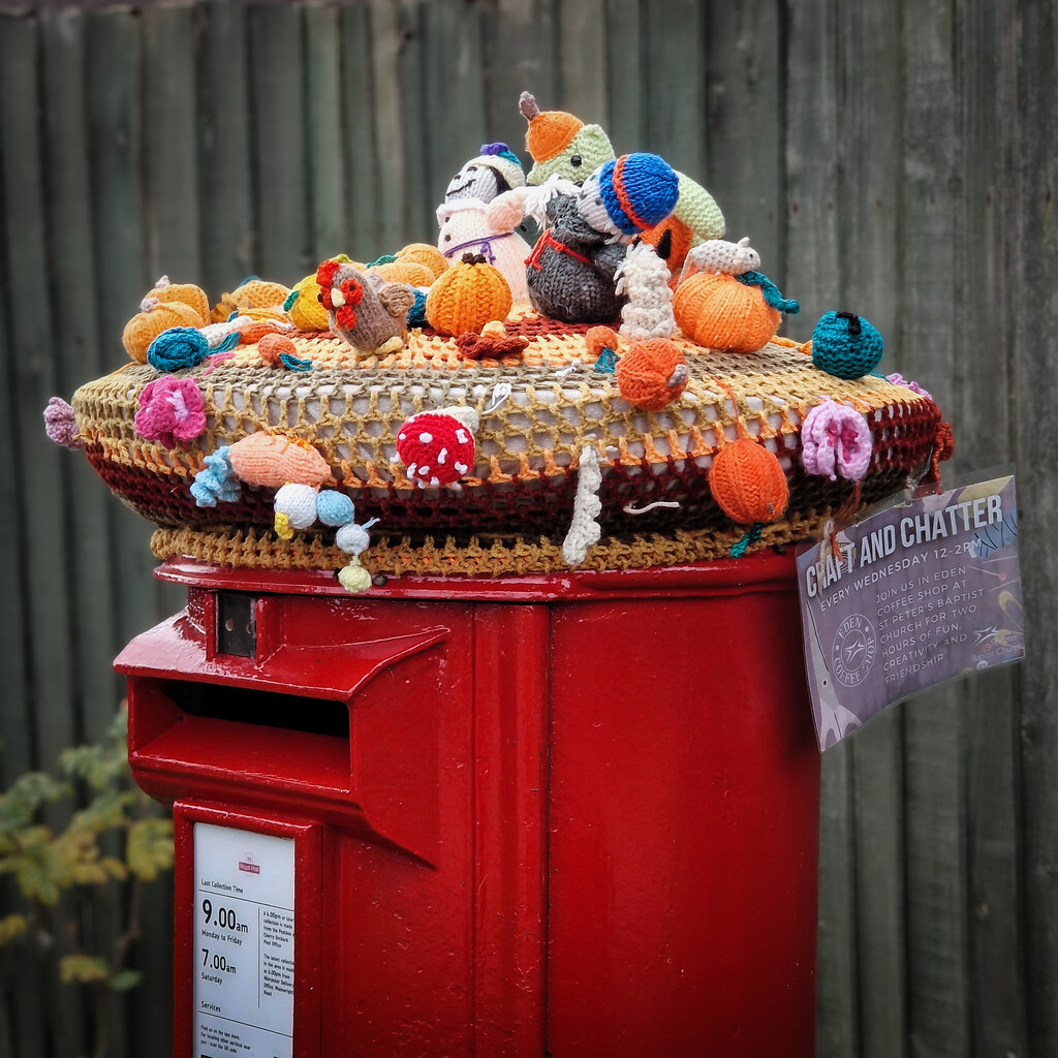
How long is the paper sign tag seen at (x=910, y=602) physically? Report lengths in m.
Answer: approx. 0.22 meters
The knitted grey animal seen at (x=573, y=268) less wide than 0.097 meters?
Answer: yes
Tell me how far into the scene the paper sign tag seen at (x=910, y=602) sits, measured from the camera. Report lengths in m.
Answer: approx. 1.41 meters
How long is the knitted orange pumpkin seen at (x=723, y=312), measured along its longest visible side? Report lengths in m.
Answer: approx. 0.08 meters
